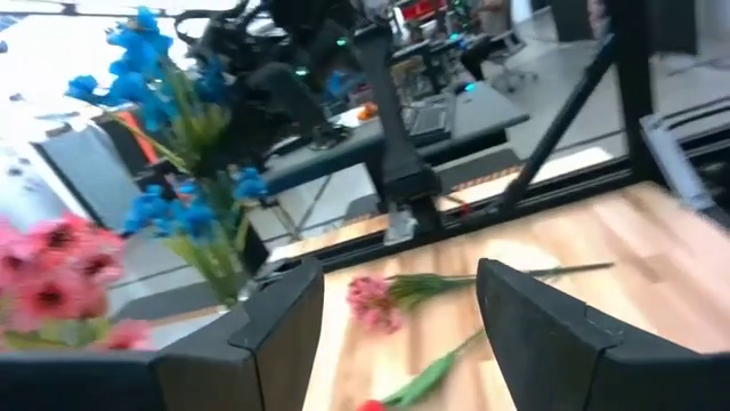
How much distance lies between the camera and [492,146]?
3.211 feet

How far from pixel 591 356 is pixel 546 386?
1.7cm

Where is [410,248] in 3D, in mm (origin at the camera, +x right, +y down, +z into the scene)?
(77, 73, 684)

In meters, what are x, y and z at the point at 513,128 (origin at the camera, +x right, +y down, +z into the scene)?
(0.378, -0.209, 0.958)

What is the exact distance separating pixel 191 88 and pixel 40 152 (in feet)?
18.649

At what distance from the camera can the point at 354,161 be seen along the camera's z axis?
0.989 meters

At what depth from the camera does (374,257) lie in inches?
27.71

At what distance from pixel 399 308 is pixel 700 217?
41.5 cm

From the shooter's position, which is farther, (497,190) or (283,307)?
(497,190)

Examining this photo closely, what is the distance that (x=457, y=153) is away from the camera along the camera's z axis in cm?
97.8

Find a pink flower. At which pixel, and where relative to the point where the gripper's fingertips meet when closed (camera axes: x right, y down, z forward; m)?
(371, 303), offset (-0.006, 0.114, 0.415)

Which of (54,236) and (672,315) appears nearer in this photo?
(54,236)

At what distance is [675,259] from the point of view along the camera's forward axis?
43.3cm

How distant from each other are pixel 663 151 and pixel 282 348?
0.650 metres

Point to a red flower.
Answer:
[375,405]

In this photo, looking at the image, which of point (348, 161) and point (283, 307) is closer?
point (283, 307)

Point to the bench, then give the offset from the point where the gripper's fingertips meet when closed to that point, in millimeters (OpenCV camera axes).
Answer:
(638, 251), offset (334, 35, 357)

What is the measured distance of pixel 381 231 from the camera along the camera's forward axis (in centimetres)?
76.5

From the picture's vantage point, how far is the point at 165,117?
0.312 meters

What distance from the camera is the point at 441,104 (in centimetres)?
124.8
